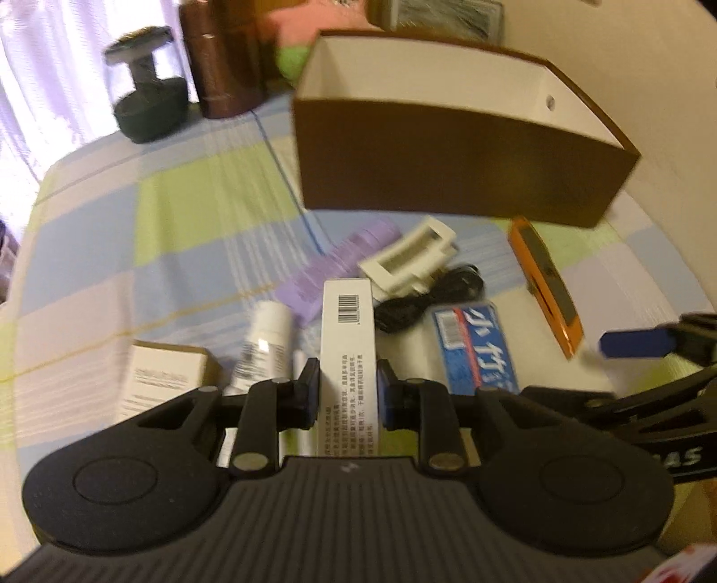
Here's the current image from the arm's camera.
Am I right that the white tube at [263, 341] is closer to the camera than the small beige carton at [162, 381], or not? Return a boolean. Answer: False
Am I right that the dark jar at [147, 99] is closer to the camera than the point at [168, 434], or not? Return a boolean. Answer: False
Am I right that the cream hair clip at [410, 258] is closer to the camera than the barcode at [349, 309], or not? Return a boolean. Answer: False
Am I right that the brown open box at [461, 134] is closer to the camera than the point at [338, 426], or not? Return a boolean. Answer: False
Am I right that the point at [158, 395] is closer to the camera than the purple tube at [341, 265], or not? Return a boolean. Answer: True
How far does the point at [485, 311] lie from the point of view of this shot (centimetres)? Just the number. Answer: 22.3
